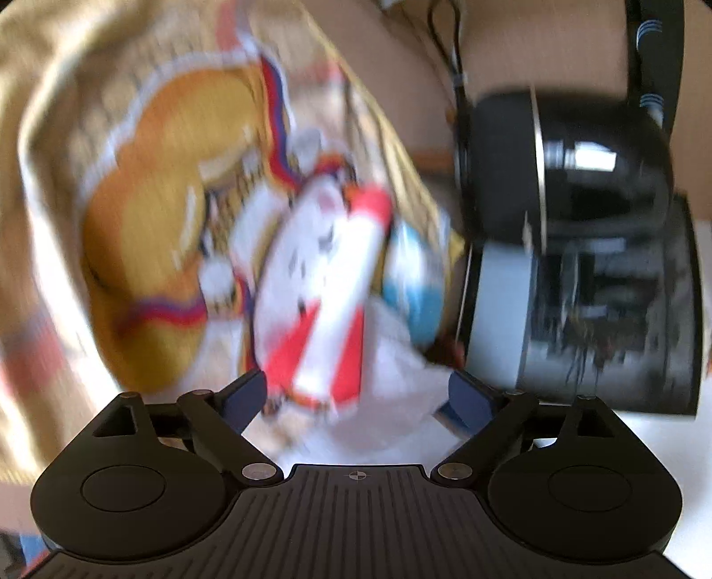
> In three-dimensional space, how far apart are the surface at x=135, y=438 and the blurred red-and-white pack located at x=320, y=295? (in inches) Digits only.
7.1
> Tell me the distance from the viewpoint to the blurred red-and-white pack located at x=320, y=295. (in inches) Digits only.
9.3
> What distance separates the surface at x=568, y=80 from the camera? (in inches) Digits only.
12.5
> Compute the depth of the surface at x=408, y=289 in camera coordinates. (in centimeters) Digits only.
28.5
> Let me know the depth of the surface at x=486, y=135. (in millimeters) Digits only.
277
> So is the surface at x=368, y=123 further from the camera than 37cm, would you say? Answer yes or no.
No
